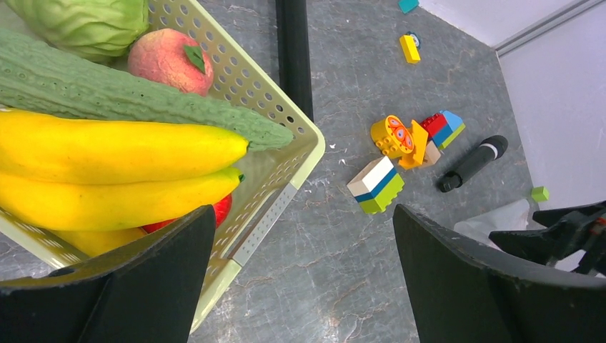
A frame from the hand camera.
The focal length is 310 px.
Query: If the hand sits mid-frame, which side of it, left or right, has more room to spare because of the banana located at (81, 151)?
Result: Right
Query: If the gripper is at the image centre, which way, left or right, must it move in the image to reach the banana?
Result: Left
